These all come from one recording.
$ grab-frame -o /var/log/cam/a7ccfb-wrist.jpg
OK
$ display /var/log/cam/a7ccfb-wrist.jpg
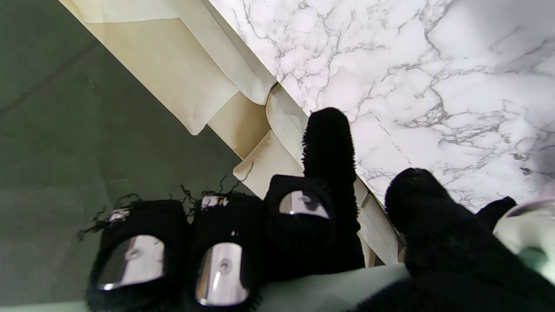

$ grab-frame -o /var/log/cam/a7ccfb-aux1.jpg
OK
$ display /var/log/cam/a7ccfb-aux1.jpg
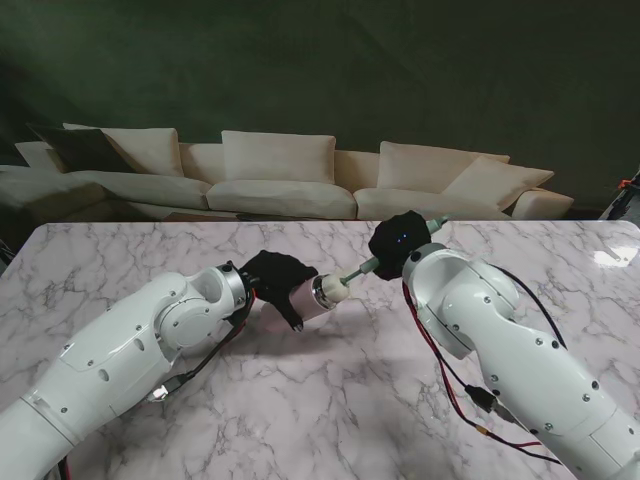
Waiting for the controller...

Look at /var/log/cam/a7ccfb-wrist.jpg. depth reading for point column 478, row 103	9.8 inches
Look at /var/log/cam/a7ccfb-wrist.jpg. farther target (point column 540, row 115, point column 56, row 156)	point column 56, row 156
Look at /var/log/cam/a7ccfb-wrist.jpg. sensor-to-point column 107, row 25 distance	15.9 inches
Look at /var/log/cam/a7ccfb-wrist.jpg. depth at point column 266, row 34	14.5 inches
